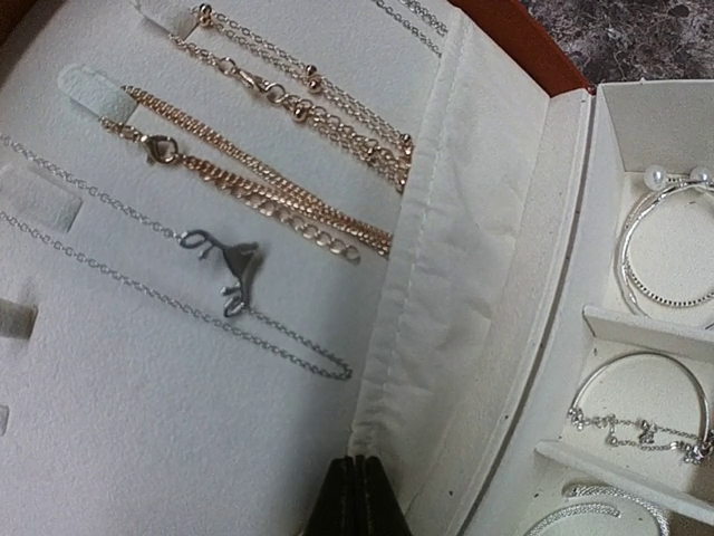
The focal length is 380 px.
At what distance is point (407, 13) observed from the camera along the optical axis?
0.345 ft

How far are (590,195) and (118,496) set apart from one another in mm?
167

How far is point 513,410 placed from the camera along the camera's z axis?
3.91 inches

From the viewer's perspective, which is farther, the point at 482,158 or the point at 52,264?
the point at 482,158

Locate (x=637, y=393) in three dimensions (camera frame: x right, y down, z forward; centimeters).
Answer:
(11.2, 4.8, 11.4)

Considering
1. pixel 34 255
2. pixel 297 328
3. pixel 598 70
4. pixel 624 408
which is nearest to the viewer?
pixel 34 255

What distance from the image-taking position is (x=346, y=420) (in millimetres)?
95

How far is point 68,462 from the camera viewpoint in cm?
6.7

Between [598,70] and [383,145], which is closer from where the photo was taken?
[383,145]

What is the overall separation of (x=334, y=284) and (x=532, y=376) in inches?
2.53

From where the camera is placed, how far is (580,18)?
207 millimetres

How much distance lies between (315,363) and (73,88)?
89mm

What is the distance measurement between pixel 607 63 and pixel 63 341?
29.5cm

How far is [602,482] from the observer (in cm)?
10.7

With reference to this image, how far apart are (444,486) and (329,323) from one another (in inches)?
2.48

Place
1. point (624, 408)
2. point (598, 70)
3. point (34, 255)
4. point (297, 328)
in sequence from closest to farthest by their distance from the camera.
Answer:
point (34, 255)
point (297, 328)
point (624, 408)
point (598, 70)

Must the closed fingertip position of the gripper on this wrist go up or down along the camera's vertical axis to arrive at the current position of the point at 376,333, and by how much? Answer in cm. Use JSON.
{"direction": "up", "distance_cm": 3.7}

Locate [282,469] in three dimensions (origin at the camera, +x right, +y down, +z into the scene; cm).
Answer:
(-1.7, 5.3, 9.0)

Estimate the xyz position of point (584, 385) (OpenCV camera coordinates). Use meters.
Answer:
(0.095, 0.047, 0.130)

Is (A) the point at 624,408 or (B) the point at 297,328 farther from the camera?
(A) the point at 624,408

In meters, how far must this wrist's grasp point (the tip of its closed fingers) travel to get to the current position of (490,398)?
0.045

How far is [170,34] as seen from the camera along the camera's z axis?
0.244ft

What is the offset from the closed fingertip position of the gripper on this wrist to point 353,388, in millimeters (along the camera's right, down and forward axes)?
(-1, -23, 4)

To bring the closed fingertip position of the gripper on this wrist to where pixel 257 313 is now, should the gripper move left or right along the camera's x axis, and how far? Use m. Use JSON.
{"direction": "left", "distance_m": 0.024}

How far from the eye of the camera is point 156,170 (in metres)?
0.076

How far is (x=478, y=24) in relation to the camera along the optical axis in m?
0.118

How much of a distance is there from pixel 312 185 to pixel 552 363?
0.291 feet
